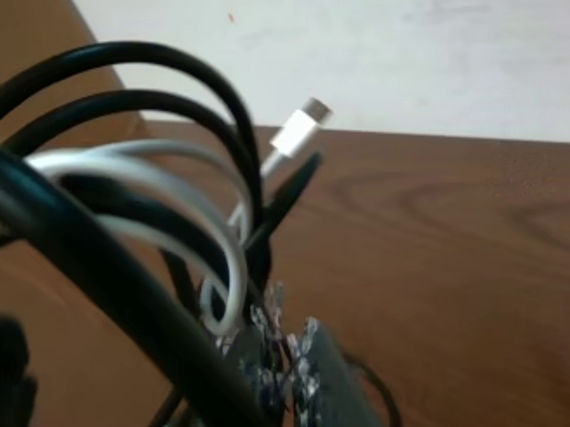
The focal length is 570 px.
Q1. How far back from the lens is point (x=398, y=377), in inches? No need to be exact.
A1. 16 inches

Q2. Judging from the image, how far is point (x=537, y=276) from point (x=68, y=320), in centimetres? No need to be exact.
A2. 47 centimetres

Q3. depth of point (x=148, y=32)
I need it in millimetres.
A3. 815 millimetres

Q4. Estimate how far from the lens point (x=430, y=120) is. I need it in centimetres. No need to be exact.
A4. 61 centimetres

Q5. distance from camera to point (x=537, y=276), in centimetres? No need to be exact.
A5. 43 centimetres

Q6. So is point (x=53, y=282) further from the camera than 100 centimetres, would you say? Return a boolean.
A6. False

